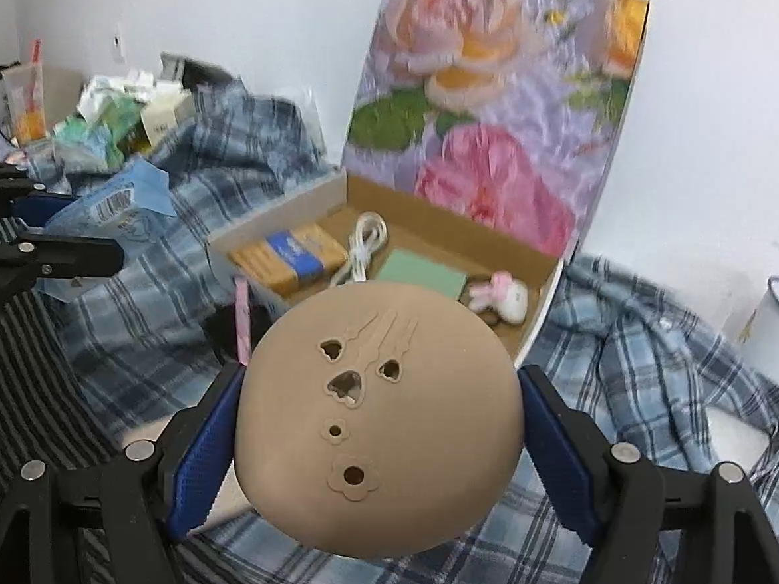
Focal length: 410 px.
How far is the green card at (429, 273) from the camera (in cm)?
35.1
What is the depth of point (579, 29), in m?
0.31
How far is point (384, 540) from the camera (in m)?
0.08
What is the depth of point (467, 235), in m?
0.38
